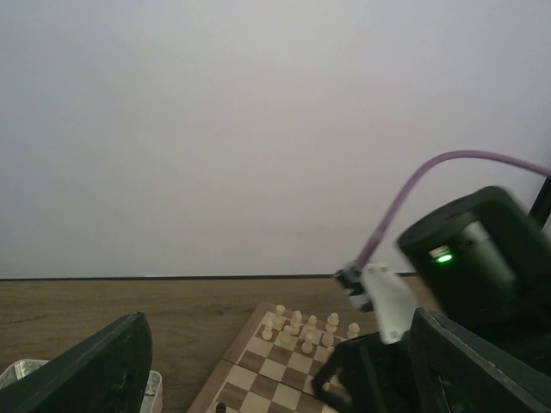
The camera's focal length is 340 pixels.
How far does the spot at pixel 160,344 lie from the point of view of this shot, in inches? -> The camera is 20in from the spot at pixel 160,344.
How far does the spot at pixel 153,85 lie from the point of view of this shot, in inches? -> The camera is 21in from the spot at pixel 153,85.
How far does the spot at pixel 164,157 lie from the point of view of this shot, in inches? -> The camera is 23in from the spot at pixel 164,157.
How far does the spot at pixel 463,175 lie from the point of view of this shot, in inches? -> The camera is 29in from the spot at pixel 463,175.
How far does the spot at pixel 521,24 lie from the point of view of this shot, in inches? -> The camera is 24in from the spot at pixel 521,24.
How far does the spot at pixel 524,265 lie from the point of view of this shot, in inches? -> The camera is 7in from the spot at pixel 524,265.
